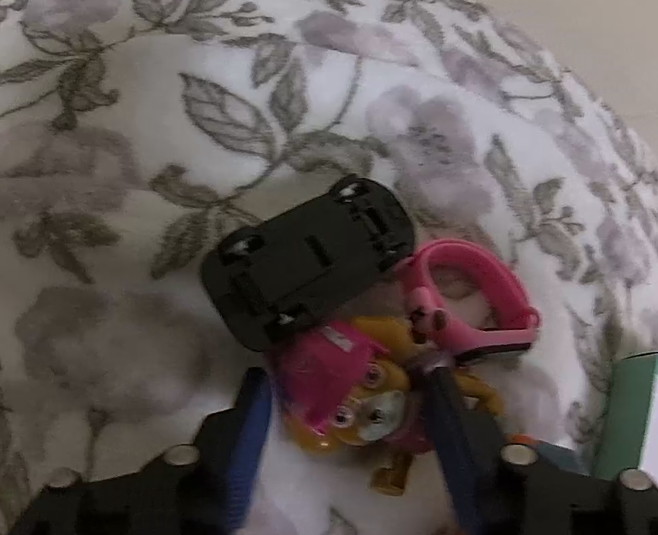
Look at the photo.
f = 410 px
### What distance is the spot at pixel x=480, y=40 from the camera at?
23.4 cm

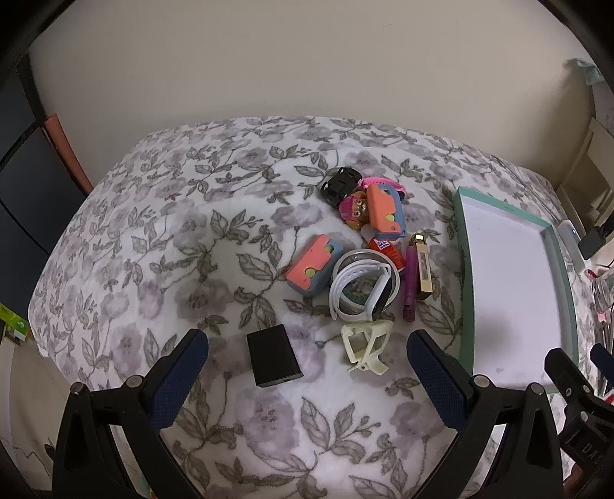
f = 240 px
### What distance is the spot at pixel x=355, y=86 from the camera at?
40.4 cm

